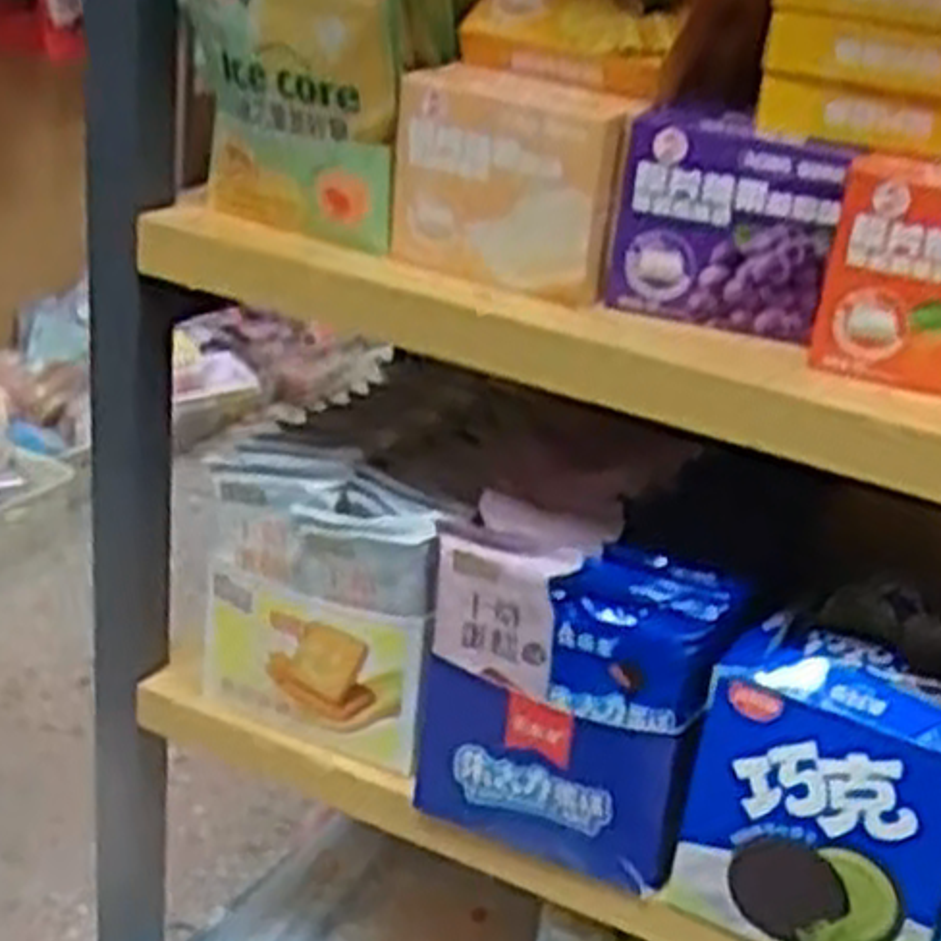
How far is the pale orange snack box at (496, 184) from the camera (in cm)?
63.7
